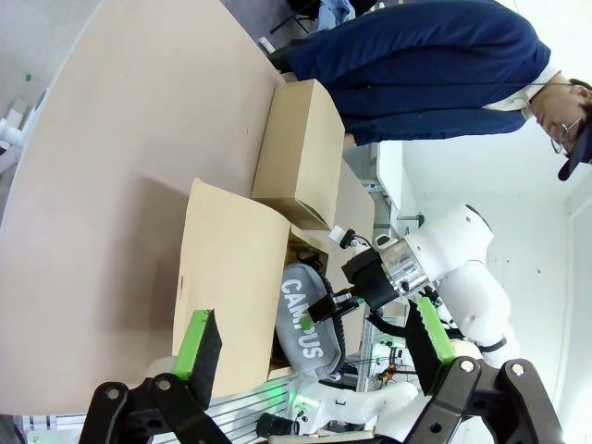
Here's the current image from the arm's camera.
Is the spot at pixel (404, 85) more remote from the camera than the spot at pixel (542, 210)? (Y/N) N.
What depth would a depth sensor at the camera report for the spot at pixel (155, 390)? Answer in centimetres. Around 8.8 cm.
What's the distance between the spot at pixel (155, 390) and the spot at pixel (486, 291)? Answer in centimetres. Around 49.8 cm.
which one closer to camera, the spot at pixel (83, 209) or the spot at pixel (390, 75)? The spot at pixel (83, 209).
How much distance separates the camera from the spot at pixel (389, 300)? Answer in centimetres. Around 51.1 cm.
